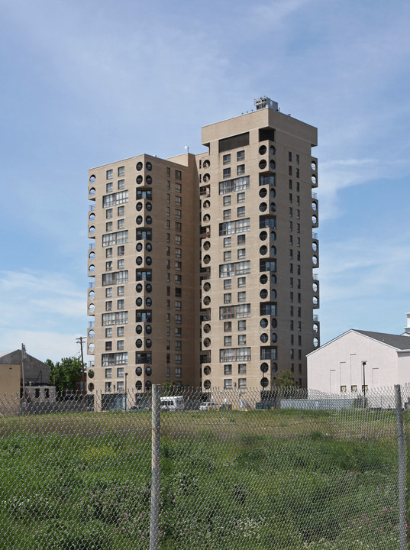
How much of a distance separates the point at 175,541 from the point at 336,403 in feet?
27.0

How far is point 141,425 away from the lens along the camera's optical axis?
9.28 meters

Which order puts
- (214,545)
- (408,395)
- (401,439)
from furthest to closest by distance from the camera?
(408,395)
(401,439)
(214,545)

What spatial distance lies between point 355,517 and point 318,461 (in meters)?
0.98

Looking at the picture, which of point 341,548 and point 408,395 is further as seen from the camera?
point 408,395

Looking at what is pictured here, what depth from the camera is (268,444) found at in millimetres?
10898

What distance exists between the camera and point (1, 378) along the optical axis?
69625mm

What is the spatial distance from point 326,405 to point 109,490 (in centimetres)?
630

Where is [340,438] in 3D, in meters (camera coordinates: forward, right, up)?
(11.85, 2.31, -2.76)

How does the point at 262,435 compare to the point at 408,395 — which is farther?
the point at 408,395

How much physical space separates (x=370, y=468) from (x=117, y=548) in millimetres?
4848

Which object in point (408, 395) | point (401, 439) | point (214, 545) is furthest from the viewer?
point (408, 395)

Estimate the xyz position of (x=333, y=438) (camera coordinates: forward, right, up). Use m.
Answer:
(11.80, 2.17, -2.77)

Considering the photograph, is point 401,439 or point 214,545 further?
point 401,439

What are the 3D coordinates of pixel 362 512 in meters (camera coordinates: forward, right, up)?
(10.97, 2.47, -3.72)

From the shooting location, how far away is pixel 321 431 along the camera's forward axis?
1160 cm

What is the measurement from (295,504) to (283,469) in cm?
56

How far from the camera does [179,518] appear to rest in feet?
29.4

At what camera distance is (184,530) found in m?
8.82

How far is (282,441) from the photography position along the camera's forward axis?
1062cm

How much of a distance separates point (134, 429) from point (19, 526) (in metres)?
2.28

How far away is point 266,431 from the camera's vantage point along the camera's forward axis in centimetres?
1040

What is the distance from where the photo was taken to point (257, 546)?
9.55m
